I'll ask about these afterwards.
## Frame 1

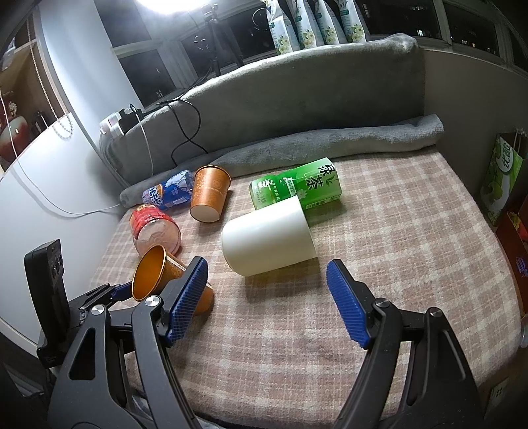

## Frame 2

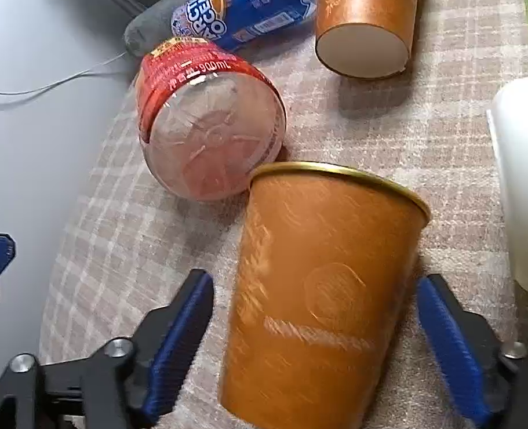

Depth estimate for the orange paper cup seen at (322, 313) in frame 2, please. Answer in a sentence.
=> The estimated depth of the orange paper cup seen at (322, 313) in frame 2 from the camera is 4.0 inches.
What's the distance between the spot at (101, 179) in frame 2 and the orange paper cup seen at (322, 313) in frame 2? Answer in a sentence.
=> The real-world distance between the spot at (101, 179) in frame 2 and the orange paper cup seen at (322, 313) in frame 2 is approximately 14.0 inches.
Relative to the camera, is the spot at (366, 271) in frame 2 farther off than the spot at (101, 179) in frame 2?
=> no
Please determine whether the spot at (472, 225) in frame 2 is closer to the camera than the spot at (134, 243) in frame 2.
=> yes
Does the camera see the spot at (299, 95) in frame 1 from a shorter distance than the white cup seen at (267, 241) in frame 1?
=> no
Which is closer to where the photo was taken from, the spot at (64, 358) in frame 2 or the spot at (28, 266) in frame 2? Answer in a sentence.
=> Comparing how far the spot at (64, 358) in frame 2 and the spot at (28, 266) in frame 2 are from the camera, the nearer is the spot at (64, 358) in frame 2.
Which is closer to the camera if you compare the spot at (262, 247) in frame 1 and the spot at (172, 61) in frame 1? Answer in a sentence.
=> The nearer to the camera, of the spot at (262, 247) in frame 1 and the spot at (172, 61) in frame 1, is the spot at (262, 247) in frame 1.
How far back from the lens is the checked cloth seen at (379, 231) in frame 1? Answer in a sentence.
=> Along the camera's viewing axis, the checked cloth seen at (379, 231) in frame 1 is 8.8 inches out.
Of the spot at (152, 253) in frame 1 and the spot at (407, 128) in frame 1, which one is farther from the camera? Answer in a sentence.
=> Of the two, the spot at (407, 128) in frame 1 and the spot at (152, 253) in frame 1, the farther is the spot at (407, 128) in frame 1.
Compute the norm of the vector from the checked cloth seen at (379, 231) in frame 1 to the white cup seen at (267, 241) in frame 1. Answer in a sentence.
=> A straight line from the checked cloth seen at (379, 231) in frame 1 to the white cup seen at (267, 241) in frame 1 would be 5.6 inches long.
